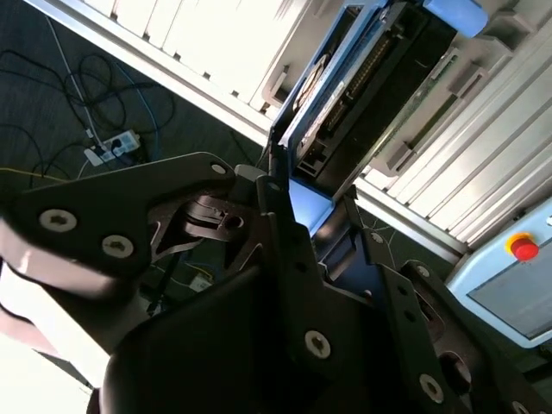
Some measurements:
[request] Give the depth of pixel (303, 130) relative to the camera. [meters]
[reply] 0.145 m.
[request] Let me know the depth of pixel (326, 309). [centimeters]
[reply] 7.7 cm.
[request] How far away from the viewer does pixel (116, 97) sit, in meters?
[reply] 1.242 m.
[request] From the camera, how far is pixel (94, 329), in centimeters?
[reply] 6.2 cm.
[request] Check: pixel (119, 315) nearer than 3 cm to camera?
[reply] Nope.
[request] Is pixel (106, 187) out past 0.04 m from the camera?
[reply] Yep.
